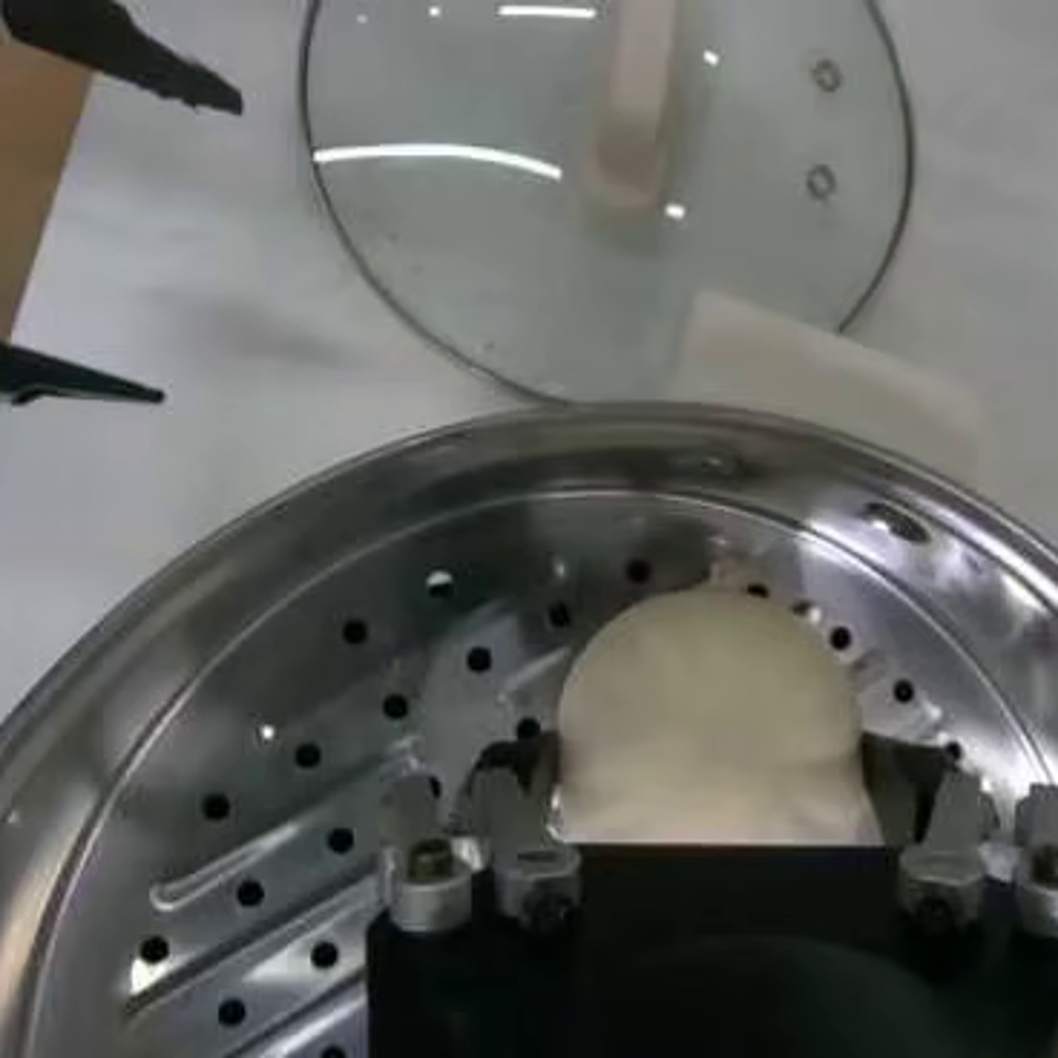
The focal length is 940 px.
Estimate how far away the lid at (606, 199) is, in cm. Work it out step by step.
Actual size: about 26.5 cm
Edges: (329, 199), (907, 199)
Size in the image = 907 - 329 = 578 px
Depth = focal length * actual size / size in the image = 940 * 26.5 / 578 = 43.1 cm
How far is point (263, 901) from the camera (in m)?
0.232
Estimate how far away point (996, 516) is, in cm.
20.6
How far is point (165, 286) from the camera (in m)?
0.390
